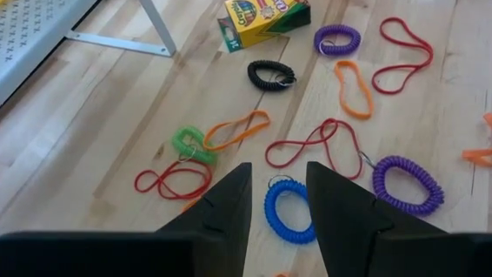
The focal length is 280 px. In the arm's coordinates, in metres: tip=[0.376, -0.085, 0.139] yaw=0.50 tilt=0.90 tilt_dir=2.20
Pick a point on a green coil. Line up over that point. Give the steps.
Green coil: at (193, 152)
Going straight down, the gripper lands at: (296, 237)
Error right in the image ≈ -0.101 m
Error up in the image ≈ 0.086 m
Image right, in the arm's axes = (cos(yaw), sin(yaw)) = (cos(0.50), sin(0.50)) = (0.878, 0.479)
Image up, in the arm's axes = (-sin(yaw), cos(yaw)) = (-0.479, 0.878)
Move = error right · image right + error up · image up = -0.101 · (0.878, 0.479) + 0.086 · (-0.479, 0.878) = (-0.130, 0.027) m
Goal = tip + move = (0.376, -0.085) + (-0.130, 0.027) = (0.246, -0.058) m
Distance to move = √((-0.130)² + 0.027²) = 0.133 m
Lined up to begin with (within 0.02 m)? 0.133 ≥ 0.02, so no
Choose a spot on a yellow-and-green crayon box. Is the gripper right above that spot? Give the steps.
Yellow-and-green crayon box: at (268, 11)
Going straight down, the gripper lands at: (296, 237)
Error right in the image ≈ -0.015 m
Error up in the image ≈ 0.264 m
Image right, in the arm's axes = (cos(yaw), sin(yaw)) = (cos(0.50), sin(0.50)) = (0.878, 0.479)
Image up, in the arm's axes = (-sin(yaw), cos(yaw)) = (-0.479, 0.878)
Move = error right · image right + error up · image up = -0.015 · (0.878, 0.479) + 0.264 · (-0.479, 0.878) = (-0.140, 0.225) m
Goal = tip + move = (0.376, -0.085) + (-0.140, 0.225) = (0.236, 0.140) m
Distance to move = √((-0.140)² + 0.225²) = 0.265 m
Lined up (within 0.02 m)? 0.265 ≥ 0.02, so no
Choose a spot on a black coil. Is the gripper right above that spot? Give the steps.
Black coil: at (261, 64)
Going straight down, the gripper lands at: (296, 237)
Error right in the image ≈ -0.029 m
Error up in the image ≈ 0.196 m
Image right, in the arm's axes = (cos(yaw), sin(yaw)) = (cos(0.50), sin(0.50)) = (0.878, 0.479)
Image up, in the arm's axes = (-sin(yaw), cos(yaw)) = (-0.479, 0.878)
Move = error right · image right + error up · image up = -0.029 · (0.878, 0.479) + 0.196 · (-0.479, 0.878) = (-0.119, 0.158) m
Goal = tip + move = (0.376, -0.085) + (-0.119, 0.158) = (0.257, 0.073) m
Distance to move = √((-0.119)² + 0.158²) = 0.198 m
Lined up (within 0.02 m)? 0.198 ≥ 0.02, so no
